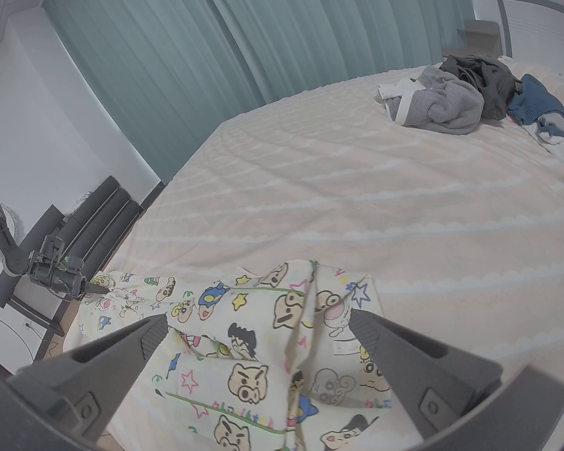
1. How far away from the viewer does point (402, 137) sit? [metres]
around 0.364m
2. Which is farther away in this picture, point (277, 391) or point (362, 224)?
point (362, 224)
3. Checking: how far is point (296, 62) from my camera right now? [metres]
around 1.080m
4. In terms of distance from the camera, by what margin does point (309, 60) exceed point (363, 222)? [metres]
around 0.781m
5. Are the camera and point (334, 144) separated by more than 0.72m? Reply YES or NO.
NO
